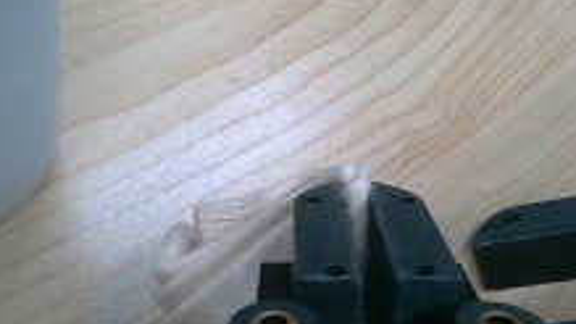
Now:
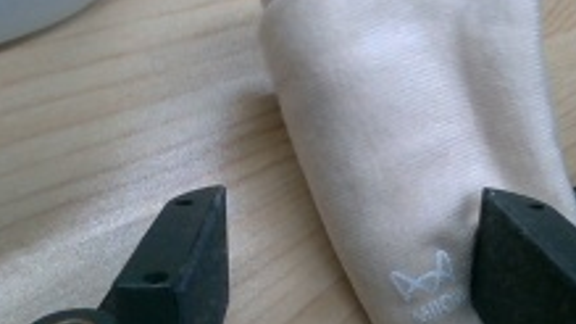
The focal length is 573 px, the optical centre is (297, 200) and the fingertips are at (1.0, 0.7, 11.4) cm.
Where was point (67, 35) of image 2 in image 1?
[11, 228]
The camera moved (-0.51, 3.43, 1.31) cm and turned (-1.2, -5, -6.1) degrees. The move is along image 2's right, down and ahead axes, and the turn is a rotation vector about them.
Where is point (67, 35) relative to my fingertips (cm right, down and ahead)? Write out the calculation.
In image 1: (11, 228)
Lens distortion: small
Without the rotation = (11, 228) rotated by (1.2, 5, 6.1) degrees = (70, 188)
Parallax in y = 188 - 35 = 153 px
Pixels from centre = 188 - 200 = -12 px
Depth = (focal length * move down - pixels from centre * move ahead) / parallax = (573 * 3.43 - (-12) * 1.31) / 153 = (1965.39 - (-15.72)) / 153 = 1981.11 / 153 = 12.9 cm
Right of the camera = (x - centre x) * depth / focal length = (67 - 297) * 12.9 / 573 = -5.2 cm
Down from the camera = (y - centre y) * depth / focal length = (35 - 200) * 12.9 / 573 = -3.7 cm
From the fingertips = (right, down, depth) - fingertips = (-5.2, -3.7, 12.9) - (1.0, 0.7, 11.4) = (-6.2, -4.4, 1.5) cm
Is that point where the fingertips would close? no
